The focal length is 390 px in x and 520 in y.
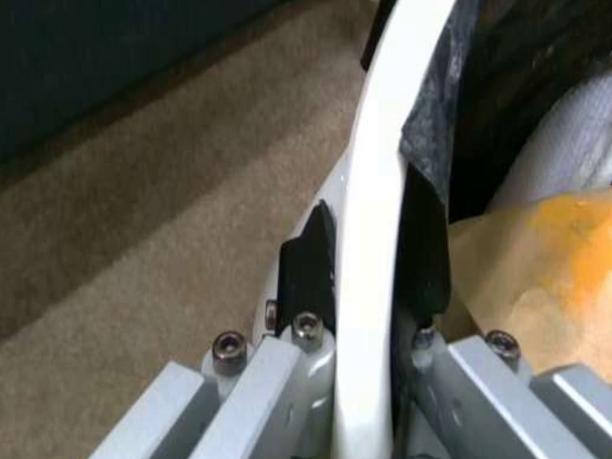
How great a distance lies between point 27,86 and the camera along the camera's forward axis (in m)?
0.225

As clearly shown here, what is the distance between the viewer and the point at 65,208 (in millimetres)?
439

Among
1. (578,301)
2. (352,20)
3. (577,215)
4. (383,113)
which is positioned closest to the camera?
(383,113)

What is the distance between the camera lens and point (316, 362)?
0.086 m

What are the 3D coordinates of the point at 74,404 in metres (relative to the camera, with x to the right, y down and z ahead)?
(-0.226, 0.128, 0.372)

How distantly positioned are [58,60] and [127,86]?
5.3 cm

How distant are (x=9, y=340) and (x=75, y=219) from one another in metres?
0.114

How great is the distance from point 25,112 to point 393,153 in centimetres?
24.4

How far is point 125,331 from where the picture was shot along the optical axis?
406 millimetres

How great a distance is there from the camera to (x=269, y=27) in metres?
0.610

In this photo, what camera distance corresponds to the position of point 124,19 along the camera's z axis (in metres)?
0.242

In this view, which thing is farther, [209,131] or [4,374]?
[209,131]

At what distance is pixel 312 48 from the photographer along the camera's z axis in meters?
0.612

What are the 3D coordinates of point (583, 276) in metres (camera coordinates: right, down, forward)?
(0.095, 0.012, 0.133)

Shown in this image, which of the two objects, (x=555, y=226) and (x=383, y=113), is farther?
(x=555, y=226)

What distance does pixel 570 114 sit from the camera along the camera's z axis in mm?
182

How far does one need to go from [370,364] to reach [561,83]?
0.162 meters
